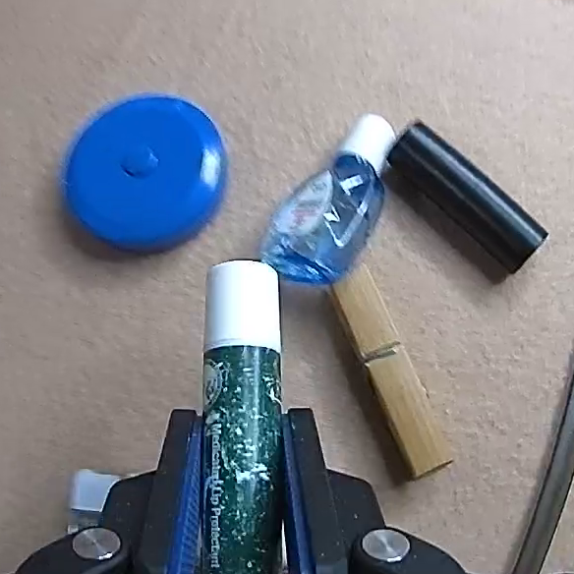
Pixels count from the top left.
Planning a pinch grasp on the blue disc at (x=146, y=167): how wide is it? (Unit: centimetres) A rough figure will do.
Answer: 5cm
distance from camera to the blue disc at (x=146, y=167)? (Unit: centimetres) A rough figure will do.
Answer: 18cm
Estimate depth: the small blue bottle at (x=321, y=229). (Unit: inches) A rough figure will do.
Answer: 6in
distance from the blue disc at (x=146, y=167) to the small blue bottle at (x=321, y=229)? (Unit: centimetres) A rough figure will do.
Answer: 6cm
